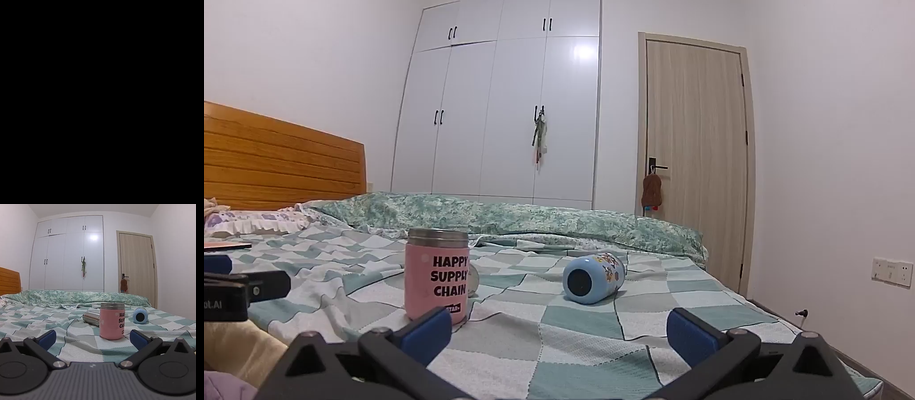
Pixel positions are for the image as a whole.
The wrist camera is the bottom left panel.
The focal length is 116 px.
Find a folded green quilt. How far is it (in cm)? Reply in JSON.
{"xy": [78, 296], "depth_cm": 121.8}
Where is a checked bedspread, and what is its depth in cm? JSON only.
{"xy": [32, 322], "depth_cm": 45.0}
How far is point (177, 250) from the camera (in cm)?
148.9
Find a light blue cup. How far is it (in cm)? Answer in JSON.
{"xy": [140, 315], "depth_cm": 53.5}
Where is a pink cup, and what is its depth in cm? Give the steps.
Position in the image: (112, 322)
Edges: (99, 321), (124, 321)
Size in the image = 124 − 99 = 25 px
Actual size ≈ 7.7 cm
Depth = focal length × actual size / size in the image = 116 × 7.7 / 25 = 35.7 cm
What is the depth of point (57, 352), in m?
0.24
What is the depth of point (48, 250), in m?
2.31
